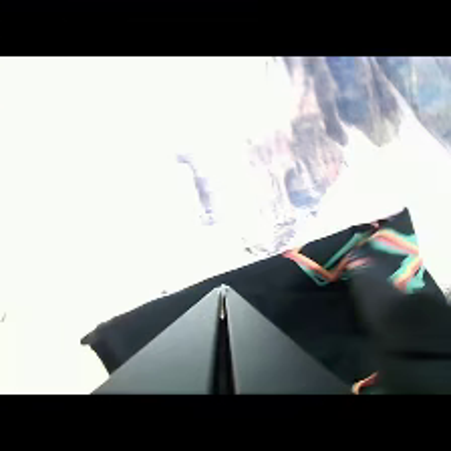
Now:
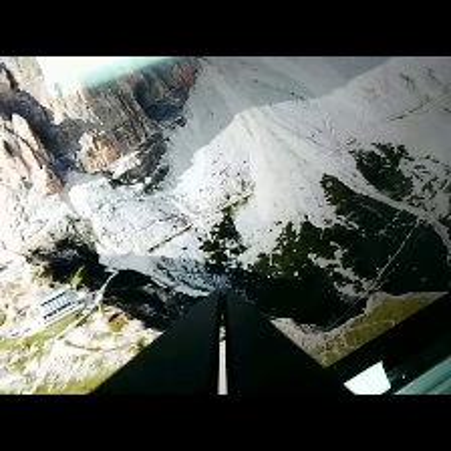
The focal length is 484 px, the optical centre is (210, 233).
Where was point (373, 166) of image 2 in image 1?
out of view
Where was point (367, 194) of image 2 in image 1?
out of view
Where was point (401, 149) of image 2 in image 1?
out of view
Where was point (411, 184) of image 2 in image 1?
out of view
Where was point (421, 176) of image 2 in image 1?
out of view
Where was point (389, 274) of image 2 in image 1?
out of view
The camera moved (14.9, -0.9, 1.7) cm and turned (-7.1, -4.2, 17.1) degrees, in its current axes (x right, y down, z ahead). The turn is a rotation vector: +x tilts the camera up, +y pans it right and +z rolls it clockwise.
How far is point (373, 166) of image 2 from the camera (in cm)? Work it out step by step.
Match in image 1: out of view, so can't triangulate
Depth ≈ 51.4 cm
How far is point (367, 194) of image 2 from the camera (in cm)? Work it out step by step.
Match in image 1: out of view, so can't triangulate
Depth ≈ 51.2 cm
